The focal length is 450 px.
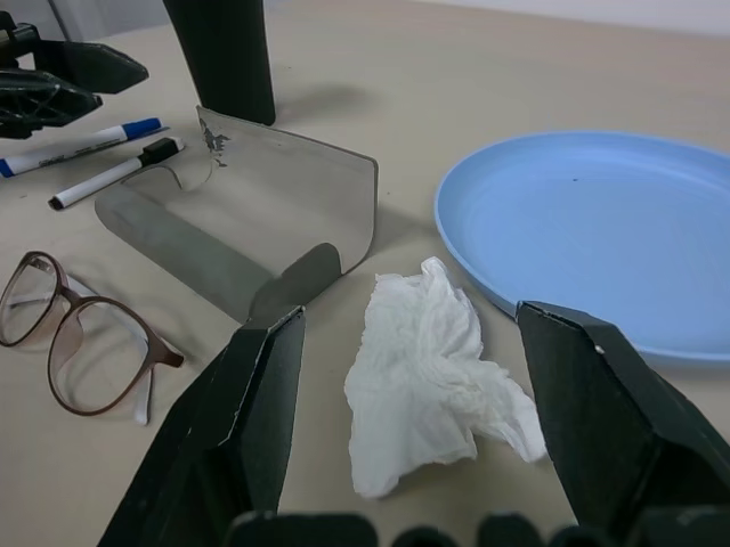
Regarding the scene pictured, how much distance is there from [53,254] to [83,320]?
72mm

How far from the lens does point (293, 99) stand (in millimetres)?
436

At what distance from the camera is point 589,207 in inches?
10.14

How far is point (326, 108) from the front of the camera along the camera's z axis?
0.414m

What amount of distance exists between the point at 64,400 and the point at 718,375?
26.8 centimetres

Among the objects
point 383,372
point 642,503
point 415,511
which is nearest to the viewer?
point 642,503

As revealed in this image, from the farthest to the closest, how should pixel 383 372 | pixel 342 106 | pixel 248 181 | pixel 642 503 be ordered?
pixel 342 106 → pixel 248 181 → pixel 383 372 → pixel 642 503

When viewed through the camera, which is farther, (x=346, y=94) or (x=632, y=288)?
(x=346, y=94)

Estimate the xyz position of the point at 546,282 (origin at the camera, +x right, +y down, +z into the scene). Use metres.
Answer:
(0.091, 0.004, 0.215)

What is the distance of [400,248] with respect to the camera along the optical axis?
25.3 cm

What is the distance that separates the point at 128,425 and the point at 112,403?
0.013 m

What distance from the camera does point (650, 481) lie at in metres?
0.061

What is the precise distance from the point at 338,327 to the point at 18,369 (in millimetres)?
148

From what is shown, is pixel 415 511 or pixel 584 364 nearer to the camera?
pixel 584 364

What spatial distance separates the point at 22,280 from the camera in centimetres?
25.1

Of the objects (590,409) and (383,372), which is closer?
(590,409)

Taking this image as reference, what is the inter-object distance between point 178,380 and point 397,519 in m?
0.110

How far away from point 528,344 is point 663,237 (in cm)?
18.6

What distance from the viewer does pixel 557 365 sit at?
8.3cm

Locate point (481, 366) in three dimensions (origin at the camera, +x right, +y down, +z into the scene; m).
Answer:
(0.046, 0.034, 0.165)

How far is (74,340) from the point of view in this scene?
0.710ft

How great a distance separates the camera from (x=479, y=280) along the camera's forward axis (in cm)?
19.8

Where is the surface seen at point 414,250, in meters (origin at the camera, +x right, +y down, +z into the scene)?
(0.032, -0.013, 0.251)
